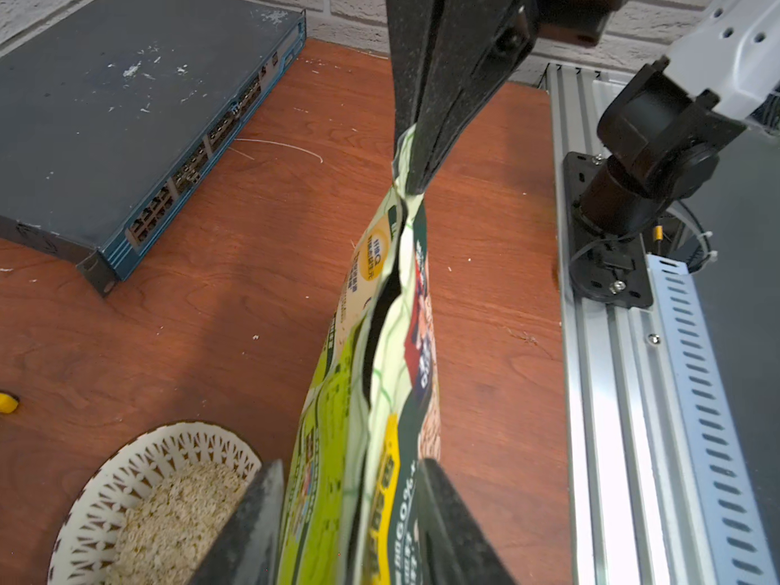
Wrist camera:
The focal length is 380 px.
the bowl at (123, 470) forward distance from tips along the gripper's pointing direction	90mm
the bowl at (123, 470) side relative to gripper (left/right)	Left
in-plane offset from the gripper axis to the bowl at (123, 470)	Left: 140mm, then down: 125mm
